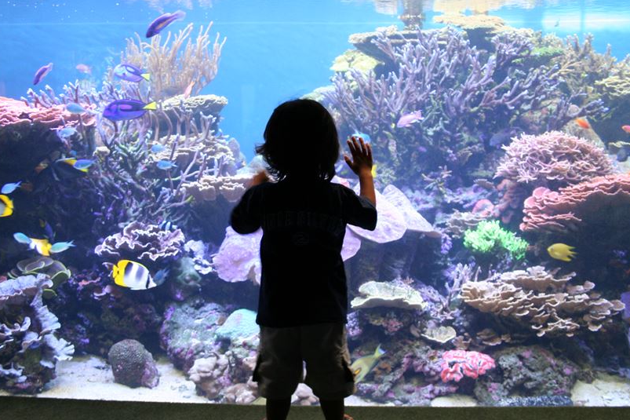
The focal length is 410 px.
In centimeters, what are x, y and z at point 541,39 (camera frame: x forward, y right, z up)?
(930, 505, 379)

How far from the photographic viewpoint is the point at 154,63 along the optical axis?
34.4 feet

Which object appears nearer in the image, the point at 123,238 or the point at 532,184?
the point at 123,238

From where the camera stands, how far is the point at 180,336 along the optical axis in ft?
16.8

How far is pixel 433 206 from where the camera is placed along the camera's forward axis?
714cm

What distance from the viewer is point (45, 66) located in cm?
651

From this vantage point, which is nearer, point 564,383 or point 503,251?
point 564,383

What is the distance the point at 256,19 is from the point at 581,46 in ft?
58.7

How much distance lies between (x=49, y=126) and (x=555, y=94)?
29.0ft

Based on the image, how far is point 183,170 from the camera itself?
695 cm

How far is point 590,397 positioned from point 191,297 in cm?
478

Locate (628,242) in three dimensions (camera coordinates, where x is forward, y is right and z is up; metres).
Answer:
(5.32, 4.01, -0.43)

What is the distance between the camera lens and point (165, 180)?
21.6 feet

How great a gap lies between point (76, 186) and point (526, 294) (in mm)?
6101

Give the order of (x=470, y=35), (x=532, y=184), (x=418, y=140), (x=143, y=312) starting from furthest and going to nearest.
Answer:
(x=470, y=35)
(x=418, y=140)
(x=532, y=184)
(x=143, y=312)

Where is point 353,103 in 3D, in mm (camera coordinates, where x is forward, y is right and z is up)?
(8125, 755, 2105)

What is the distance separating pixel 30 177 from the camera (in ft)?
18.2

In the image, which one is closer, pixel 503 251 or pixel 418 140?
pixel 503 251

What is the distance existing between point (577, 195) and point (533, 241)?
3.54 feet

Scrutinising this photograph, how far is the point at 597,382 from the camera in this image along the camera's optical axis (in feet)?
14.7

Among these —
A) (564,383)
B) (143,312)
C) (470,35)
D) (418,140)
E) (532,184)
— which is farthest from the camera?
(470,35)

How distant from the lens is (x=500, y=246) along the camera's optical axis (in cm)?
599

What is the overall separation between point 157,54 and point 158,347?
806cm
